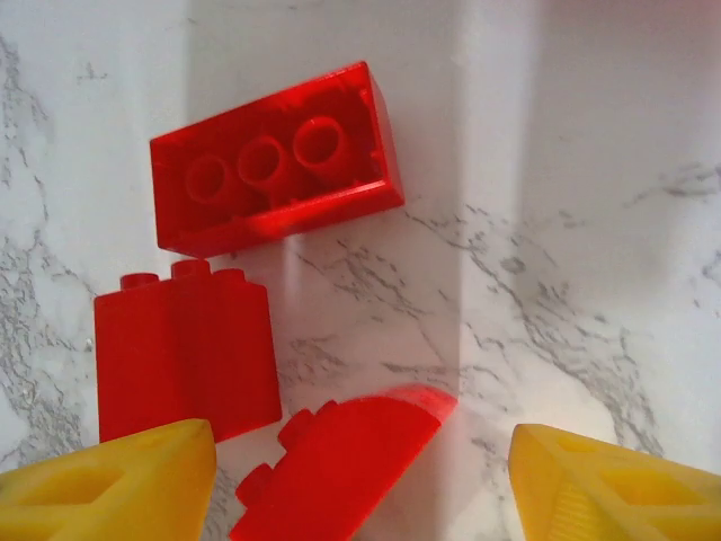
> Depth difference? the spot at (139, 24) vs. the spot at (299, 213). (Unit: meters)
About 0.054 m.
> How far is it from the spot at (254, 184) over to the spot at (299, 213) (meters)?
About 0.014 m.
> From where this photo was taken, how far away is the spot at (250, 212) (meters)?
About 0.116 m.
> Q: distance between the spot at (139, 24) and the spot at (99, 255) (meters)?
About 0.087 m.
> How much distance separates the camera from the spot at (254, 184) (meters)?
About 0.111 m.
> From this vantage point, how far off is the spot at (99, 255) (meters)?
About 0.152 m.
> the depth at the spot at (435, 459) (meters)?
About 0.109 m.
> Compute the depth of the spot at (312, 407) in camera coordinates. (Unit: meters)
About 0.121 m.
